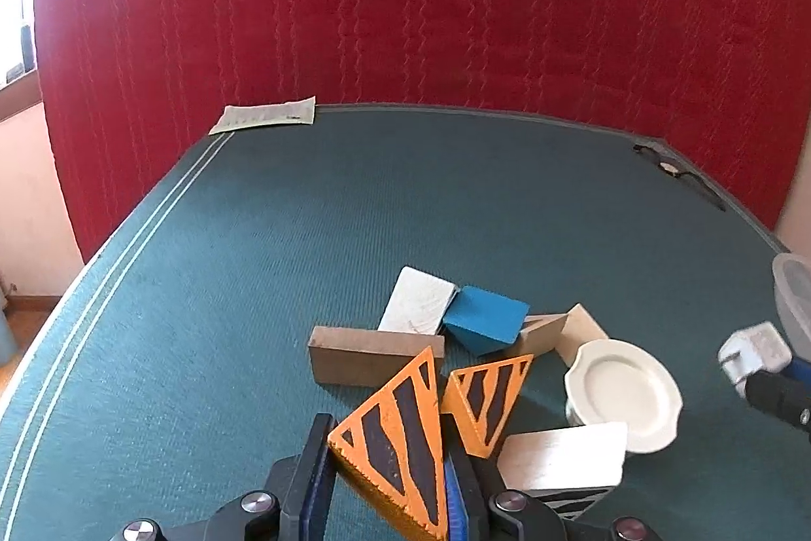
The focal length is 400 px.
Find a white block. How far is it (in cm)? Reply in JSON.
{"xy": [419, 299], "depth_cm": 20.4}
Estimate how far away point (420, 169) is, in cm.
37.4
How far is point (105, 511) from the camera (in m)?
0.131
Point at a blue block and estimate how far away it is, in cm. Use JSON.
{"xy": [484, 319], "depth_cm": 19.6}
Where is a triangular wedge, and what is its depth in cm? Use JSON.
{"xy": [396, 450], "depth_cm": 9.7}
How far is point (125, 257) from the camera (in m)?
0.267
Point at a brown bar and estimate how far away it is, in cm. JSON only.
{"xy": [365, 361], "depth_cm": 17.4}
